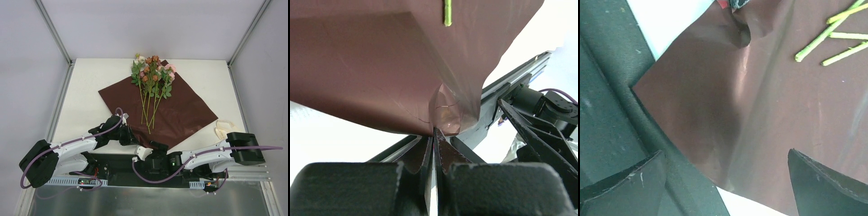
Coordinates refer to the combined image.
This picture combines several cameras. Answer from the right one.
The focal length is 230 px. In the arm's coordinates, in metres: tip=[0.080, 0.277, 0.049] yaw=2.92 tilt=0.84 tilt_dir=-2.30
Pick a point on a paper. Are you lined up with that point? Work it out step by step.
Paper: at (788, 89)
Going straight down, the gripper lands at: (703, 140)
Gap right in the image ≈ 0.087 m
Gap up in the image ≈ 0.039 m
Image right, in the arm's axes = (cos(yaw), sin(yaw)) = (cos(2.92), sin(2.92)) = (-0.976, 0.220)
Image up, in the arm's axes = (-sin(yaw), cos(yaw)) = (-0.220, -0.976)
Move = gap right × image right + gap up × image up = 0.087 × (-0.976, 0.220) + 0.039 × (-0.220, -0.976) = (-0.093, -0.019) m
New position = tip + move = (0.080, 0.277) + (-0.093, -0.019) = (-0.013, 0.258) m
Length of the move = √((-0.093)² + (-0.019)²) = 0.095 m
Lined up (within 0.02 m)? 0.095 ≥ 0.02, so no
